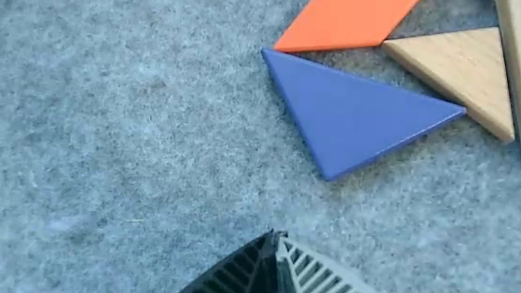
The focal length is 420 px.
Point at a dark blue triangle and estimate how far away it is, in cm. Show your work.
Pixel: (361, 111)
Opposite edges: (334, 179), (364, 78)
Apparent size = sqrt((364 - 334)^2 + (179 - 78)^2) = 105 px
Physical size ≈ 3.1 cm
Depth = focal length * physical size / apparent size = 420 * 3.1 / 105 = 12.4 cm
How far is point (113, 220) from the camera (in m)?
0.14
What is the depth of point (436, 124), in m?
0.12
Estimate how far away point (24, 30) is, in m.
0.15
